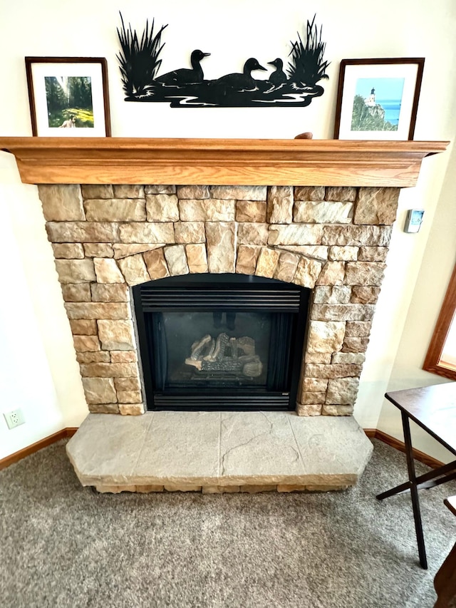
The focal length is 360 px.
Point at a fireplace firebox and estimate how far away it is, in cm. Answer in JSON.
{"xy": [221, 342], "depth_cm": 206.7}
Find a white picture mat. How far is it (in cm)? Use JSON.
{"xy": [378, 74], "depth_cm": 150.8}
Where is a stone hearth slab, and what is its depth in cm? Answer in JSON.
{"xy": [218, 452], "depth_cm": 178.5}
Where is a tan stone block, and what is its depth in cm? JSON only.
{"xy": [82, 232], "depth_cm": 164.7}
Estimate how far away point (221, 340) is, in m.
2.062
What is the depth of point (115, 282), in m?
1.746
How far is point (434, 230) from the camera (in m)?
1.730
